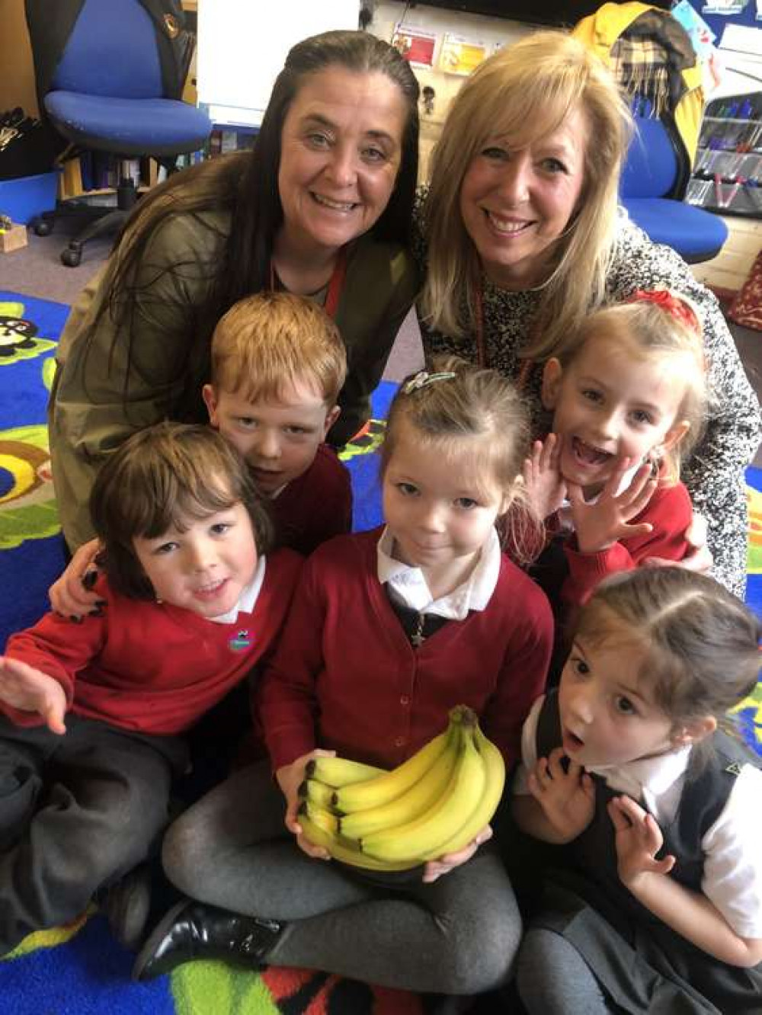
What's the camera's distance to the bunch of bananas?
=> About 1034 mm.
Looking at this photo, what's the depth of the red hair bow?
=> About 1192 mm.
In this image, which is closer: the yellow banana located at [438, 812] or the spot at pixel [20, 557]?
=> The yellow banana located at [438, 812].
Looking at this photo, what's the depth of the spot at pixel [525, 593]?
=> About 1090 mm.
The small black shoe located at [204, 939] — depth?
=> About 1072 mm.
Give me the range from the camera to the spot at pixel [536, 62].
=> About 1168 mm.
